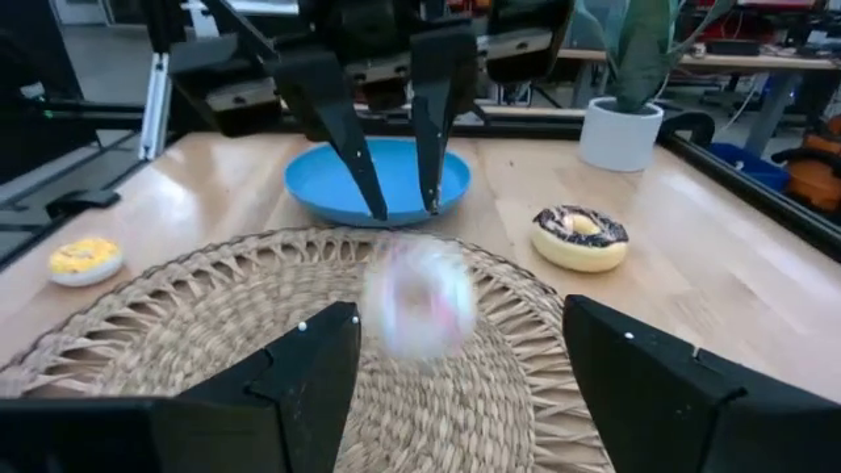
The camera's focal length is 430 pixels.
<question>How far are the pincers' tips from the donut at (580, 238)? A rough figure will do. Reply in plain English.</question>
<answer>It's 0.27 metres.</answer>
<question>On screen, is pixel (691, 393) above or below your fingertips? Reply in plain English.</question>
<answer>Pixel (691, 393) appears below the fingertips in the picture.</answer>
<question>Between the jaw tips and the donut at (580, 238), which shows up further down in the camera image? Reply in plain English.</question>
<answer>The jaw tips are further down in the camera image.</answer>
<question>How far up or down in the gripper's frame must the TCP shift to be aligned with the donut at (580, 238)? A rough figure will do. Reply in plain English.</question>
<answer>It's 0.06 metres down.</answer>
